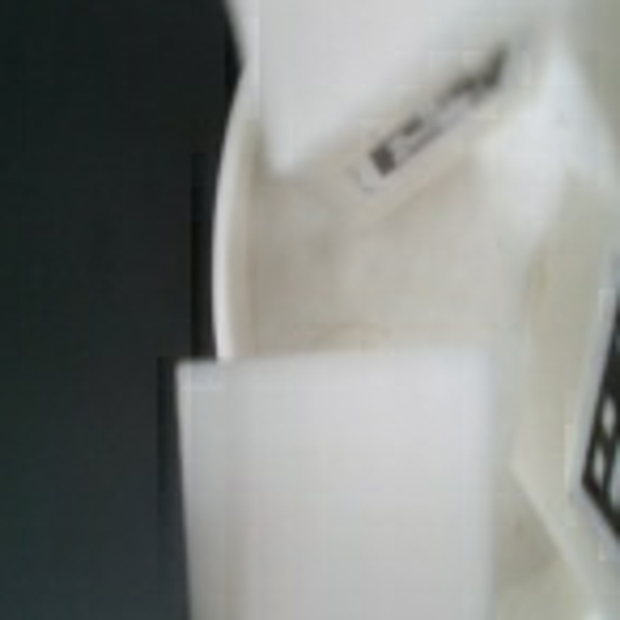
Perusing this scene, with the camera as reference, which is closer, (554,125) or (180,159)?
(554,125)

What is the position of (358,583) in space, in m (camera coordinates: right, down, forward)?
(0.006, 0.019, 0.080)

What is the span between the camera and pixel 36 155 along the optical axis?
17.4cm

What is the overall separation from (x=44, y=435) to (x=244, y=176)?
7.6cm

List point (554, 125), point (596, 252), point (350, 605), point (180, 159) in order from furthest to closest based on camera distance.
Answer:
point (180, 159) > point (554, 125) > point (596, 252) > point (350, 605)

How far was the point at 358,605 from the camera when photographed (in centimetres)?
8.0

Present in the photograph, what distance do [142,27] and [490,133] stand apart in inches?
3.33

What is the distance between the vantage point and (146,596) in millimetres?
186

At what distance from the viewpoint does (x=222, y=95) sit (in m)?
0.166

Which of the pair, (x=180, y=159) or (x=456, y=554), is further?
(x=180, y=159)

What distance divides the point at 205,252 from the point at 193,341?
1.4 centimetres

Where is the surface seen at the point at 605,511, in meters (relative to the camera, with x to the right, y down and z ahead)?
(0.050, 0.019, 0.115)

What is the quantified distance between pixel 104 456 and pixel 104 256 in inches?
1.23

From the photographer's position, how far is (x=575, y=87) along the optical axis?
0.147m

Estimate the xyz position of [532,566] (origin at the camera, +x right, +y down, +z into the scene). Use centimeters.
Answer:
(5.3, 3.5, 16.0)

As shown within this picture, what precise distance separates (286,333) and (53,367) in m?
0.067

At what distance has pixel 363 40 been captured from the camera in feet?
0.243

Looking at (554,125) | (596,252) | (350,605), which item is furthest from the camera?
(554,125)

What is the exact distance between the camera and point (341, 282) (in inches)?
6.27

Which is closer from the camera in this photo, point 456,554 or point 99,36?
point 456,554

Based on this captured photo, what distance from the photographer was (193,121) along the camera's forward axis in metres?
0.168

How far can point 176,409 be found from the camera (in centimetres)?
17.7

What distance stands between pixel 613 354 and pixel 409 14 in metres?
0.059
